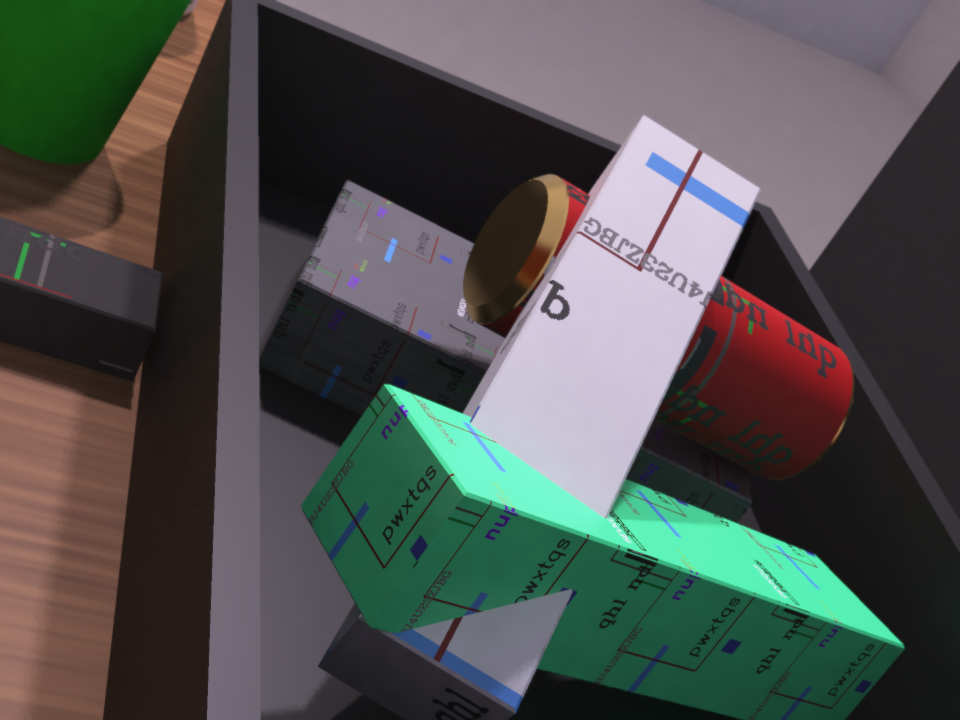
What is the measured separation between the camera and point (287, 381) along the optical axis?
47.7 cm

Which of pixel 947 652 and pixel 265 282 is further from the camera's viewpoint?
pixel 265 282

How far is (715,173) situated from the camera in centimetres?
42.1

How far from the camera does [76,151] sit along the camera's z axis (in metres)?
0.53

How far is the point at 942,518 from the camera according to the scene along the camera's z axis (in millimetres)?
461

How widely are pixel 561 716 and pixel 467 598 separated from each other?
99mm

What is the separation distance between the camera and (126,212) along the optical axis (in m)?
0.52

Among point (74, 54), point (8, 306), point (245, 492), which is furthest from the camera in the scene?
point (74, 54)

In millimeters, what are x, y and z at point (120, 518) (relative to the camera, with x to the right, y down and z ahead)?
(-101, 45, 391)

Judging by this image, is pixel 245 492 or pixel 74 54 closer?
pixel 245 492

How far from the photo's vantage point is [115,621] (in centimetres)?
35.8

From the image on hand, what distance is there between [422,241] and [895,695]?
0.754 ft

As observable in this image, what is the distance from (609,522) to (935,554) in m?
0.16

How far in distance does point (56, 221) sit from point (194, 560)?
23.4 cm

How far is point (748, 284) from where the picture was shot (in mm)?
614

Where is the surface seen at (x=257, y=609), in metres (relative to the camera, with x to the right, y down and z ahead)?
(-0.045, 0.050, 0.278)

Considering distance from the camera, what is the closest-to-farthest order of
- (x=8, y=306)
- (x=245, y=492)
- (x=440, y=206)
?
1. (x=245, y=492)
2. (x=8, y=306)
3. (x=440, y=206)

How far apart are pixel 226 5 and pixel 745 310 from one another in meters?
0.24

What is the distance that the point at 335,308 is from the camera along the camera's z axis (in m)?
0.46

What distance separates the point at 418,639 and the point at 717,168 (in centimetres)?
18.1

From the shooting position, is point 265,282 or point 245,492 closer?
point 245,492

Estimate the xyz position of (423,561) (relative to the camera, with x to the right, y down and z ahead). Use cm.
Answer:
(-1.3, 4.5, 31.2)

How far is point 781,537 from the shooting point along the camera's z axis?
1.756ft
